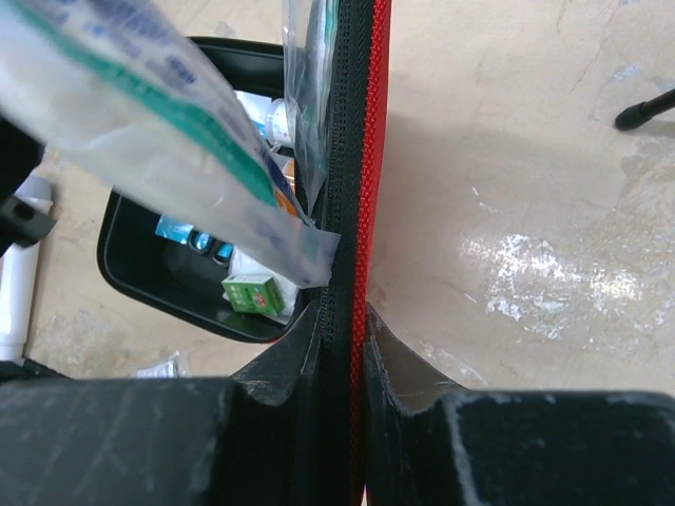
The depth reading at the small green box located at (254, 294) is 38 cm.
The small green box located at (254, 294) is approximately 3 cm in width.
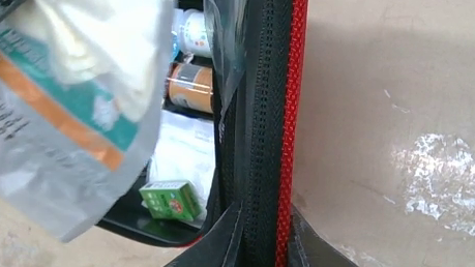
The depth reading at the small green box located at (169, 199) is 38 cm.
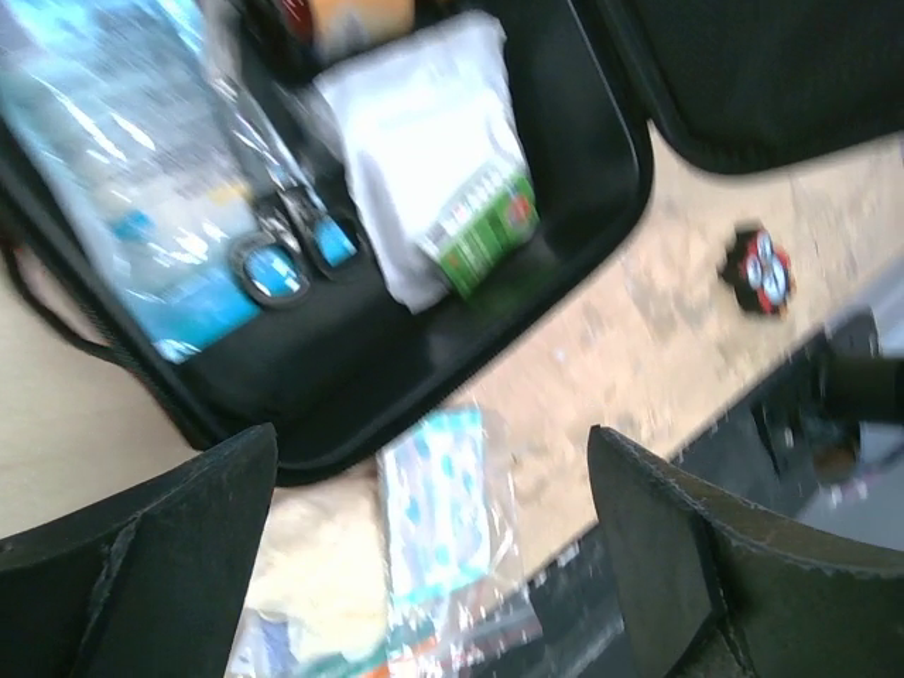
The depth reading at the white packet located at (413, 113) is 24 cm.
